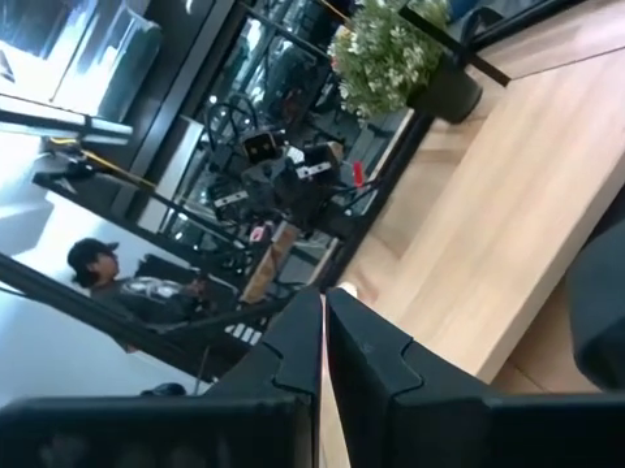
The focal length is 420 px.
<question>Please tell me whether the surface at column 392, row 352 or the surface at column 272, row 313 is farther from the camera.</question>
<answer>the surface at column 272, row 313</answer>
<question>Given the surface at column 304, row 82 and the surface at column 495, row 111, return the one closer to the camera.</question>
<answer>the surface at column 495, row 111</answer>
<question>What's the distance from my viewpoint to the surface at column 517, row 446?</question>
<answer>approximately 1.5 inches</answer>
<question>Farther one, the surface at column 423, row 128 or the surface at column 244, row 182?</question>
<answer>the surface at column 423, row 128</answer>
